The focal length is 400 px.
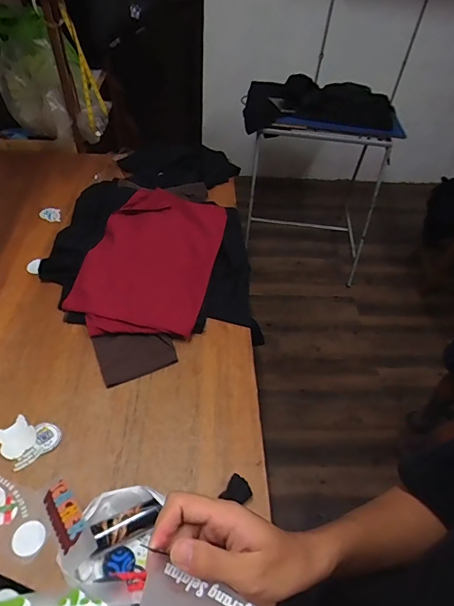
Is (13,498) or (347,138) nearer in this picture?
(13,498)

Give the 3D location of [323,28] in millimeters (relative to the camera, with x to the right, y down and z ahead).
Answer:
(464, -1322, 1942)

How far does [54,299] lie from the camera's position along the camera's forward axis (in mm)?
1045

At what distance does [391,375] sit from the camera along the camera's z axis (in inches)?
76.43

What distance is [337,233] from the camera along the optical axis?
7.741 ft

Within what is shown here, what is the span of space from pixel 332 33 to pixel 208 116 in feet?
2.960

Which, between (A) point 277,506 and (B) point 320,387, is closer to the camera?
(A) point 277,506

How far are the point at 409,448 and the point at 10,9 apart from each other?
2296 mm

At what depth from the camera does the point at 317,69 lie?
7.411ft

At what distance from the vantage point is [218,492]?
78.4cm

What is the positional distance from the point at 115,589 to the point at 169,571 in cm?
48.4

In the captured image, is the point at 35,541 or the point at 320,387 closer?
the point at 35,541

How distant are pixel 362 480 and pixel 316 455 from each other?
0.196 meters

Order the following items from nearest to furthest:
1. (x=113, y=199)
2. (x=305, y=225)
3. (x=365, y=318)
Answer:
(x=113, y=199) → (x=365, y=318) → (x=305, y=225)

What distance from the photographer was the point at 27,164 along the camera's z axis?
1.434 metres

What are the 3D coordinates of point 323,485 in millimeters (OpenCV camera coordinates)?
(376, 714, 1574)

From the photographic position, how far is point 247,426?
860 mm

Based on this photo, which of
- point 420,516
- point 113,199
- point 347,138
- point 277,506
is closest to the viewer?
point 420,516

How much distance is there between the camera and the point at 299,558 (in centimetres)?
30.6

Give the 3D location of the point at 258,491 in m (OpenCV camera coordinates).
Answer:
(0.061, 0.366, 0.782)

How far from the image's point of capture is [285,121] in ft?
5.809

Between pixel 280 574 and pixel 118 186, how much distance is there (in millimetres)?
1210

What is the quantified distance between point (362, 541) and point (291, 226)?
7.149 ft
